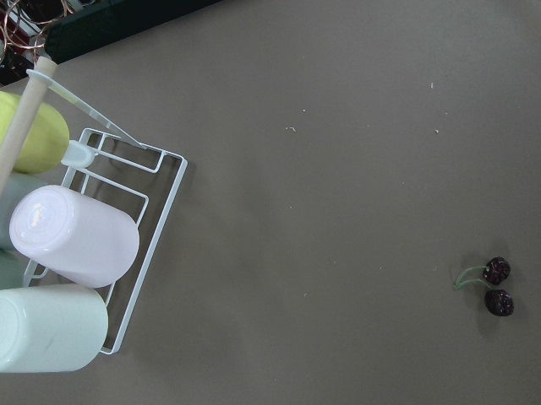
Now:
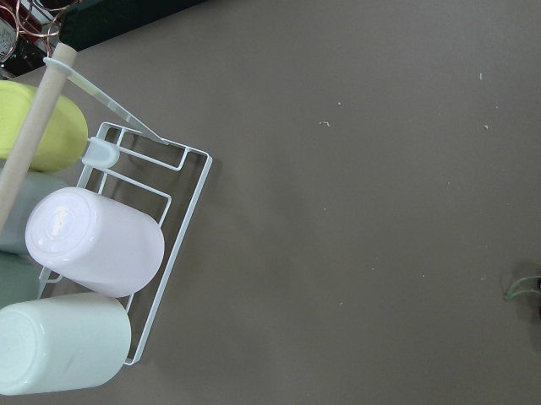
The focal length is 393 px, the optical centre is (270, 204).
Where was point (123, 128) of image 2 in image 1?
[104, 134]
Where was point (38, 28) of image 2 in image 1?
[25, 40]
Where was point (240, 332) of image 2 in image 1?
[212, 322]
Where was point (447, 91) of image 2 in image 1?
[402, 99]
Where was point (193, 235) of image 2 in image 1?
[169, 233]
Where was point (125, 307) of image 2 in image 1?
[104, 299]
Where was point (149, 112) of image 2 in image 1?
[128, 119]
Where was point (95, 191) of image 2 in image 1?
[78, 191]
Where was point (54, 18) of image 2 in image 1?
[41, 30]
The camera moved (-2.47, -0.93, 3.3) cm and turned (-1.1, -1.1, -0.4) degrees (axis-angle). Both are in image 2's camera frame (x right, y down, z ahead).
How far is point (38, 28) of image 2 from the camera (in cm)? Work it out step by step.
Same point in image 1: (25, 40)
Lens distortion: small
Corrected for the turn = (25, 40) rotated by (1.1, 1.1, 0.4) degrees = (35, 31)
Shift in x = 35 - 38 = -3 px, too small to triangulate
Estimated depth ~ 53.0 cm
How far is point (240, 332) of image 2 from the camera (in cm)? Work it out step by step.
Same point in image 1: (212, 322)
Lens distortion: small
Corrected for the turn = (212, 322) rotated by (1.1, 1.1, 0.4) degrees = (219, 313)
Shift in x = 219 - 240 = -21 px
Pixels from centre = 219 - 270 = -51 px
Depth = (focal length * move right - pixels from centre * move ahead) / shift = (393 * (-2.47) - (-51) * 3.3) / (-21) = (-970.71 - (-168.3)) / (-21) = -802.41 / (-21) = 38.2 cm
